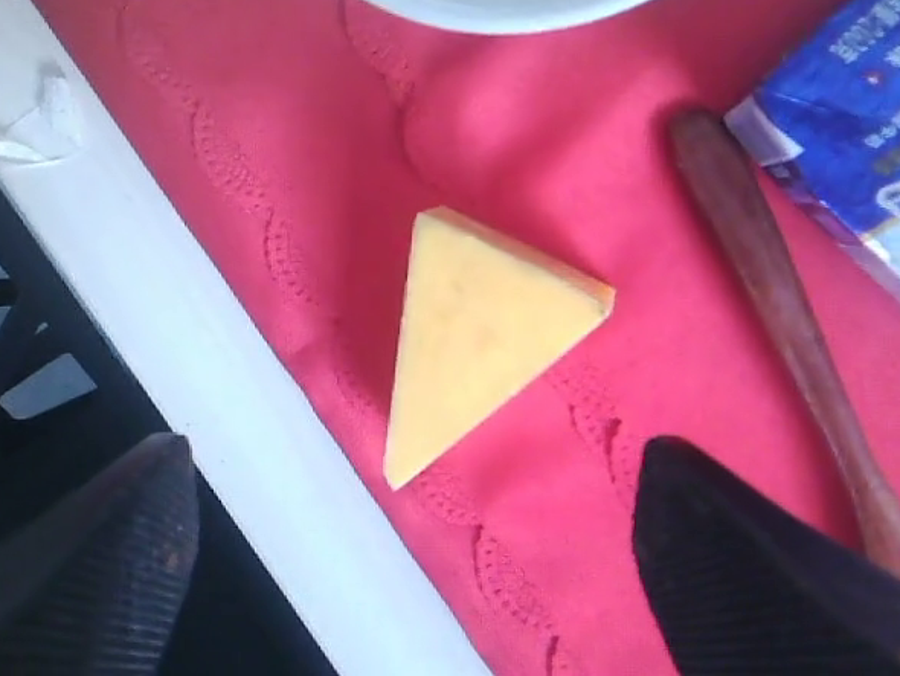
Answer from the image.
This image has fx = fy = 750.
- From the jaws, how far left or right is the yellow triangular cheese wedge?
- 1.8 cm right
- Gripper-frame vertical error to the yellow triangular cheese wedge?
- 0.6 cm up
- How much more forward travel do the fingers need to be level with the yellow triangular cheese wedge?
- About 6.0 cm
